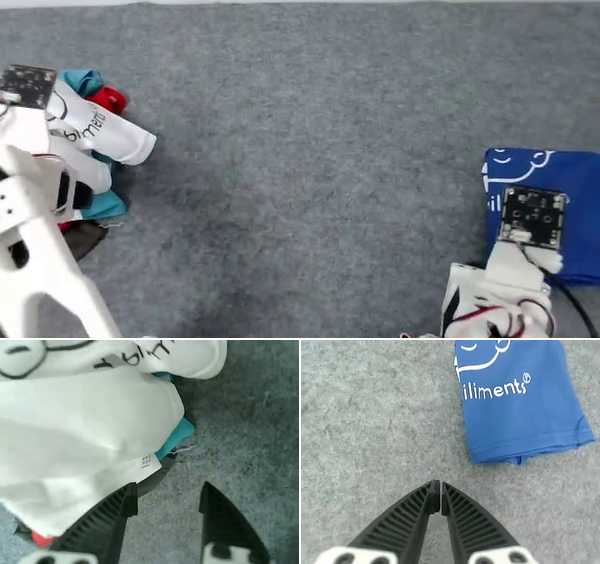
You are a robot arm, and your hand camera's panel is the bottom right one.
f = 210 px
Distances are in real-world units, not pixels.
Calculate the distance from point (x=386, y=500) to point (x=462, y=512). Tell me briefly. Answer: roughly 15.4 cm
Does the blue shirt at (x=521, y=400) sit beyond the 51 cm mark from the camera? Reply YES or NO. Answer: NO
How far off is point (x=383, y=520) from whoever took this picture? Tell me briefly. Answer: Roughly 9.3 cm from the viewpoint.
